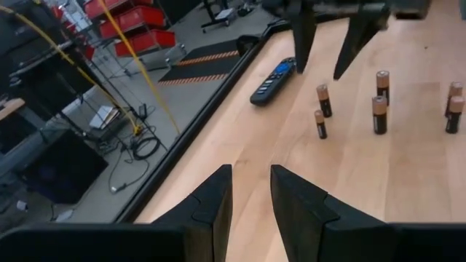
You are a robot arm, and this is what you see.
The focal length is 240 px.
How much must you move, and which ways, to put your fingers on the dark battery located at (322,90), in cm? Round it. right 11 centimeters; up 0 centimeters; forward 21 centimeters
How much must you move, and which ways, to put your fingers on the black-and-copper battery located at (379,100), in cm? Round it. right 15 centimeters; up 0 centimeters; forward 15 centimeters
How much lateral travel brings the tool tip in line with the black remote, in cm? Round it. right 5 centimeters
